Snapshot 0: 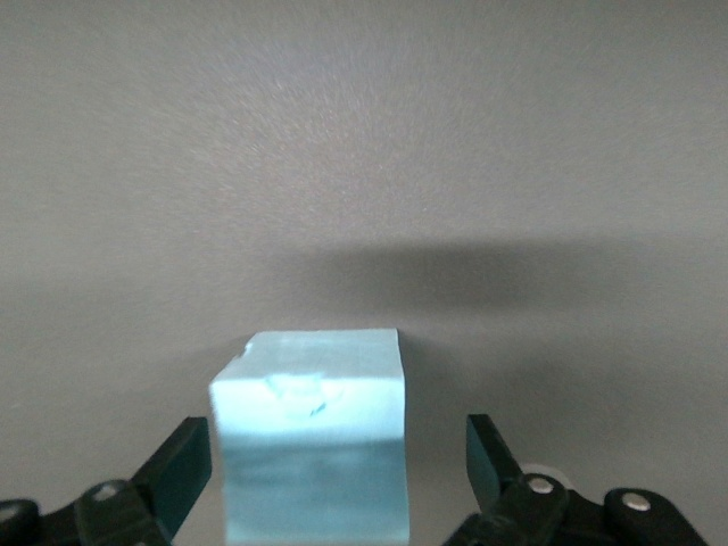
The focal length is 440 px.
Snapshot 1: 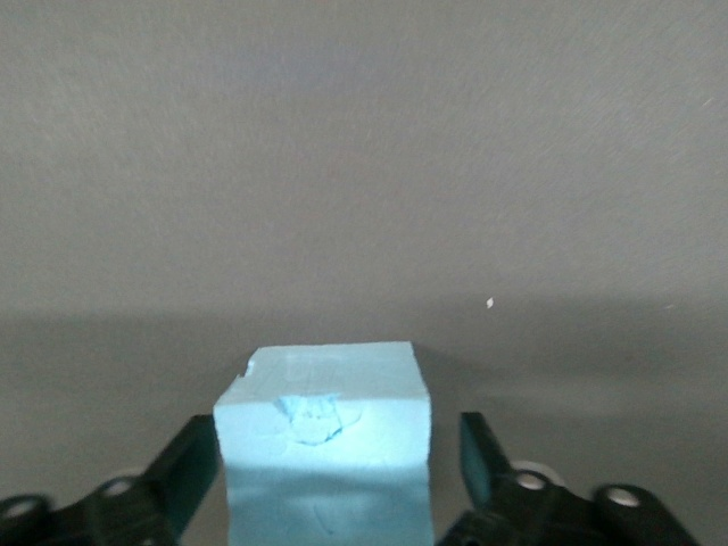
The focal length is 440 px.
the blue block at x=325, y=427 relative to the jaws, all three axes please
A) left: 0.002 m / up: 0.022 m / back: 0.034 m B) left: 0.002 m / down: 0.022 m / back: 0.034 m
A
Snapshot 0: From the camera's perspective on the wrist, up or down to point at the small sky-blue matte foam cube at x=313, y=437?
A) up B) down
A
